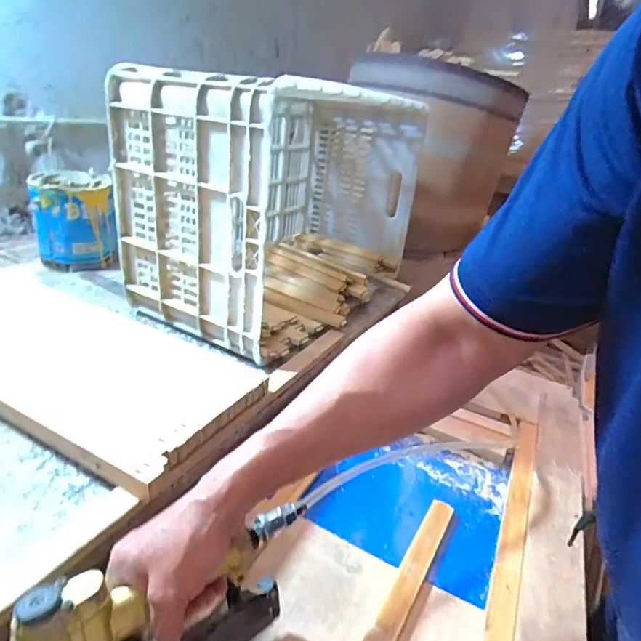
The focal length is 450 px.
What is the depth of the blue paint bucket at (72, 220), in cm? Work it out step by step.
Edge pixels: (73, 170), (73, 270)
Actual span: about 21.3 cm
Apparent span = 270 - 170 = 100 px
Distance from the camera = focal length * actual span / apparent span = 450 * 21.3 / 100 = 95.8 cm
